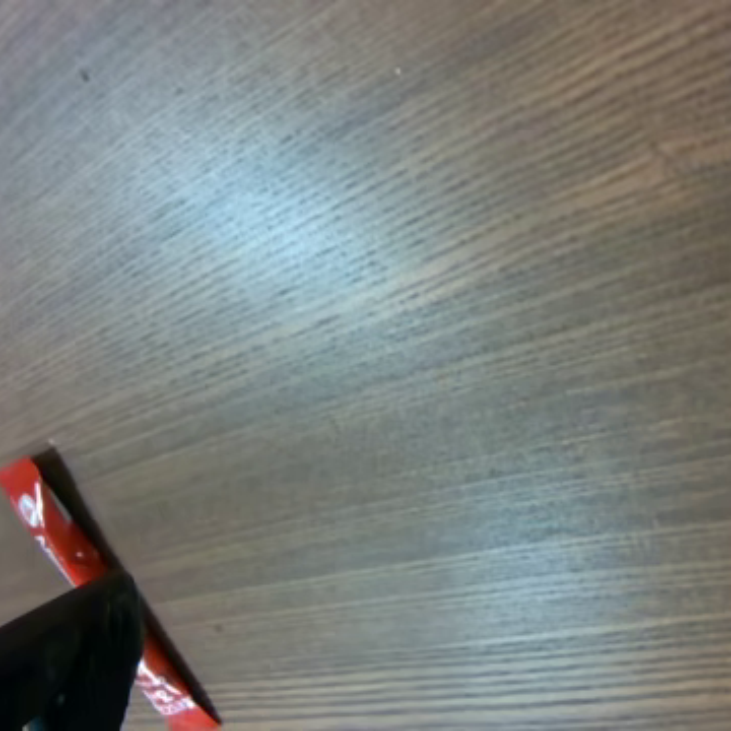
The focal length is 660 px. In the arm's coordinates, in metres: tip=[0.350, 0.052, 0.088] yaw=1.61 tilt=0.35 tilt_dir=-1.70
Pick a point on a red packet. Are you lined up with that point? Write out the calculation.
Red packet: at (61, 539)
Spot straight below the gripper: (580, 369)
Offset right in the image ≈ -0.221 m
Offset up in the image ≈ -0.109 m
Image right, in the arm's axes = (cos(yaw), sin(yaw)) = (cos(1.61), sin(1.61)) = (-0.039, 0.999)
Image up, in the arm's axes = (-sin(yaw), cos(yaw)) = (-0.999, -0.039)
Move = offset right × image right + offset up × image up = -0.221 × (-0.039, 0.999) + (-0.109) × (-0.999, -0.039) = (0.118, -0.217) m
Goal = tip + move = (0.350, 0.052) + (0.118, -0.217) = (0.468, -0.165) m
Distance to move = √(0.118² + (-0.217)²) = 0.247 m
Lined up (within 0.02 m)? 0.247 ≥ 0.02, so no
